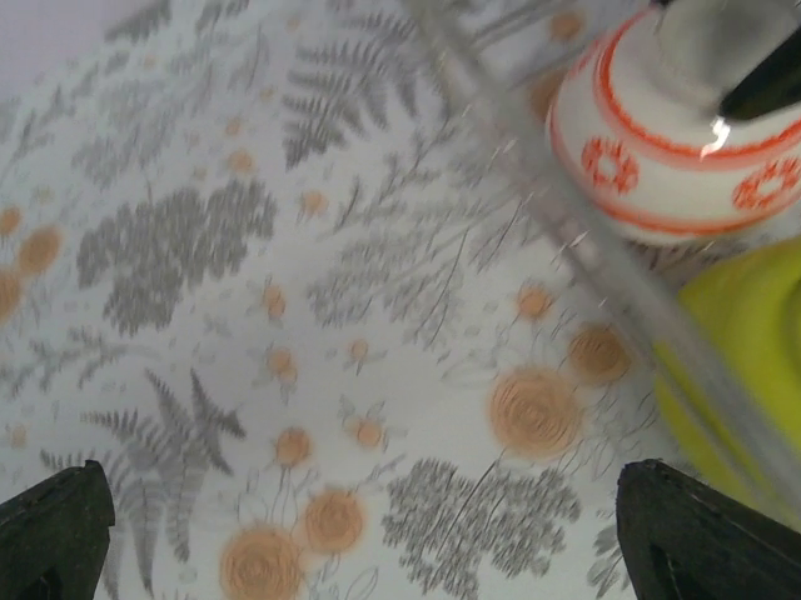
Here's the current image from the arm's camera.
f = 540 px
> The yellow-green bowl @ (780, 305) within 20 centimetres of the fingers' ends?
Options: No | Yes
Yes
